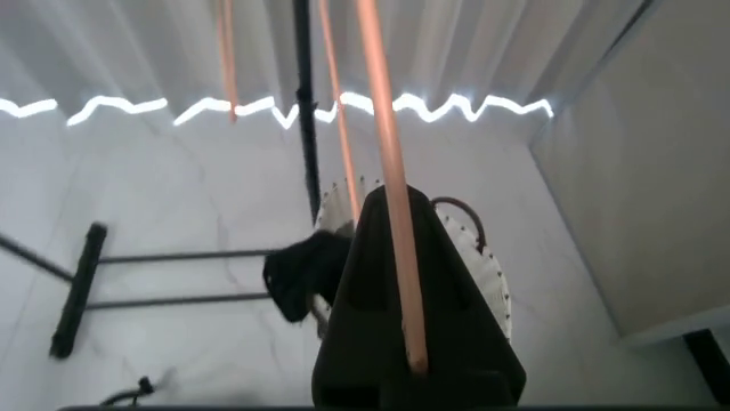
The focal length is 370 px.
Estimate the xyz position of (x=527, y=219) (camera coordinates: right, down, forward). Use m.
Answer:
(0.609, 0.054, 1.338)

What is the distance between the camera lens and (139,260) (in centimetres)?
114.3

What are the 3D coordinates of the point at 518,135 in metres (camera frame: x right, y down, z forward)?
(0.660, -0.292, 1.533)

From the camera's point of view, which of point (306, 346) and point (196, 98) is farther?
point (196, 98)

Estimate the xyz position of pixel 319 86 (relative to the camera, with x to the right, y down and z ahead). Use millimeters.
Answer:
(-151, -441, 1367)

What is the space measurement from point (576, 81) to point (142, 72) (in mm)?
1578

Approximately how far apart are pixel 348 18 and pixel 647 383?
57.13 inches

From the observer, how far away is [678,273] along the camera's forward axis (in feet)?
3.222

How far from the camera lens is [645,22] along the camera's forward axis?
3.525 feet

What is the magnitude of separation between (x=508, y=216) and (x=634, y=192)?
0.388 meters

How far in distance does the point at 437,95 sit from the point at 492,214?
51.2 centimetres

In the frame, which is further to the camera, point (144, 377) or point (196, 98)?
point (196, 98)

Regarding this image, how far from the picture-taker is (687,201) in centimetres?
96.4

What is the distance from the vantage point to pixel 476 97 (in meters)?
1.488

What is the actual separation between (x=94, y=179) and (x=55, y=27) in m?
0.480

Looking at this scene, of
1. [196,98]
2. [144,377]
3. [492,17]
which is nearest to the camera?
[144,377]

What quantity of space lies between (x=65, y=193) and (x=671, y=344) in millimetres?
2056

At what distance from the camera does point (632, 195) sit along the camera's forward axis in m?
1.110

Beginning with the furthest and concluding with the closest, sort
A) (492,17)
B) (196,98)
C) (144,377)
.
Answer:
(196,98) → (492,17) → (144,377)

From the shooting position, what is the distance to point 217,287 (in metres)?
1.126

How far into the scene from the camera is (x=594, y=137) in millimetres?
1242

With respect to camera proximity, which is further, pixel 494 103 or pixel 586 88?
pixel 494 103

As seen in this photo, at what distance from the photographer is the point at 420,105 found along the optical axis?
152.0 cm
